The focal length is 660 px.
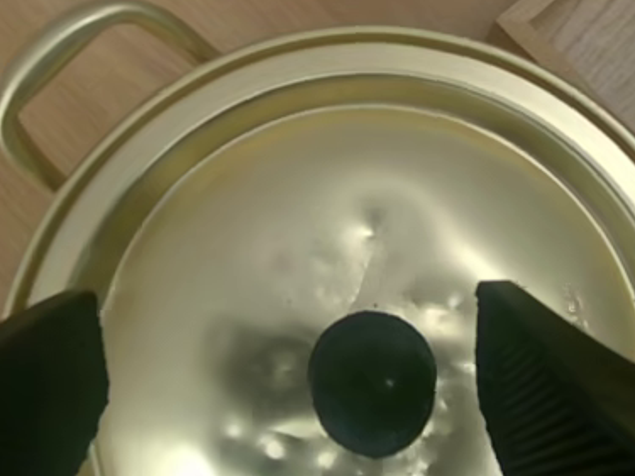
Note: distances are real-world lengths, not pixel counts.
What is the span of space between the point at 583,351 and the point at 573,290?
70mm

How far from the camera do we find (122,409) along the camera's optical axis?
0.500 ft

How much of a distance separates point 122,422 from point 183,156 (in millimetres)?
60

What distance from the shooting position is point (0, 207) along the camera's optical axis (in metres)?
0.234

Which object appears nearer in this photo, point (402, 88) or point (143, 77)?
point (402, 88)

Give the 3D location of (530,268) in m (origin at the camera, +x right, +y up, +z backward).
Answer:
(0.050, -0.007, -0.152)

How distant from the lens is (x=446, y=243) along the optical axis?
0.152 m

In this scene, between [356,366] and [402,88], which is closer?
[356,366]

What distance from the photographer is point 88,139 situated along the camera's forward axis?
23.5cm

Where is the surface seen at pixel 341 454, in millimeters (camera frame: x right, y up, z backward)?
(5, -46, -146)

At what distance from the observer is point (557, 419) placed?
0.274 feet

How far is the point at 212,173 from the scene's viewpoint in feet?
0.511

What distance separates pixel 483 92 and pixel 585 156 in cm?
2.9

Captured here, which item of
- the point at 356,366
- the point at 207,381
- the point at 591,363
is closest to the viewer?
the point at 591,363

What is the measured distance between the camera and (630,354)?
151 mm

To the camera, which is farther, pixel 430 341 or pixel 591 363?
pixel 430 341

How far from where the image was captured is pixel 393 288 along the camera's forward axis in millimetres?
150

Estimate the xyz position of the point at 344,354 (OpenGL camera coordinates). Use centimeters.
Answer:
(0.5, -2.2, -13.0)

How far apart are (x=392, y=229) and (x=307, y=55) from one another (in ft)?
0.151

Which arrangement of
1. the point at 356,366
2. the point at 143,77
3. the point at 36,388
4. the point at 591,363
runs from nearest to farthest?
the point at 591,363 → the point at 36,388 → the point at 356,366 → the point at 143,77

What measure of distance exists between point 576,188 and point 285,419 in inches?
3.40

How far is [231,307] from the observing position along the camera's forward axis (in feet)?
0.497

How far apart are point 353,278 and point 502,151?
48mm
